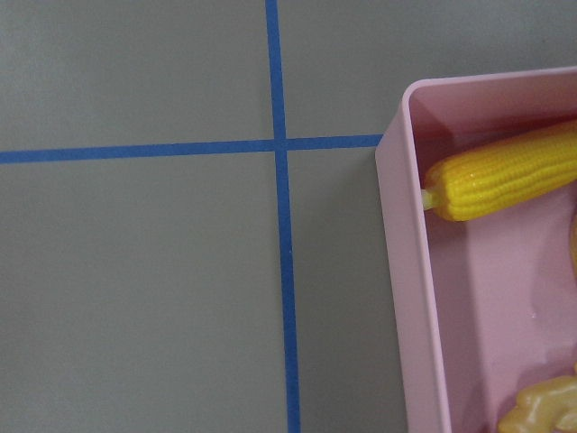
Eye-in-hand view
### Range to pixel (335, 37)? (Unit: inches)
~14.2 inches

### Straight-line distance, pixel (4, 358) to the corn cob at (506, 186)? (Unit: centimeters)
~40.0 centimeters

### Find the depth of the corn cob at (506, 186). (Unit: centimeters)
~30.4 centimeters

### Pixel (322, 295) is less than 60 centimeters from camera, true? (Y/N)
Y

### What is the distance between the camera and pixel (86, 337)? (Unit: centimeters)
~32.6 centimeters

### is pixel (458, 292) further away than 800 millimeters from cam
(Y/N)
N

